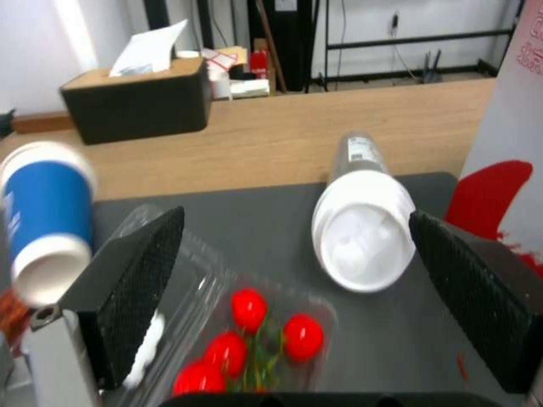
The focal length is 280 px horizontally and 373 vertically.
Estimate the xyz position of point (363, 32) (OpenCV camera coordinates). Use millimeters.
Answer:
(777, -1127, 2375)

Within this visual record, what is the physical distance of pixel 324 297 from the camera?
25.8 centimetres

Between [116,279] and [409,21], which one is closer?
[116,279]

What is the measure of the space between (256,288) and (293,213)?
9.7 centimetres

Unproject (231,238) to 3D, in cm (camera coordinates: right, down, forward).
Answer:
(-4.9, 2.9, 31.3)

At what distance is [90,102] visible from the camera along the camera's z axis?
17.68 inches

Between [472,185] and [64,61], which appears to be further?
[64,61]

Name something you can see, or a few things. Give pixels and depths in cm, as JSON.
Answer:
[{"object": "white lidded cup", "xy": [362, 238], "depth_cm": 23.1}]

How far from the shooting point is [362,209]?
0.722ft

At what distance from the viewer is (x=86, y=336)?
0.072 m

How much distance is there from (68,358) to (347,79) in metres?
2.753

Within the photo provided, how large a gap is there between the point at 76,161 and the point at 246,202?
20.7 centimetres

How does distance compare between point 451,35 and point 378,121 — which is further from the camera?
point 451,35

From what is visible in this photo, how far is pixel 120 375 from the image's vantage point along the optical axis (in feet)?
0.259

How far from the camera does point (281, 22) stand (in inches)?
91.17

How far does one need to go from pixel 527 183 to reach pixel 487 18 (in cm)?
294.6

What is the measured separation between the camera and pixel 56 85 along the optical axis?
512 millimetres

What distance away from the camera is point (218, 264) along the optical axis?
11.05 inches
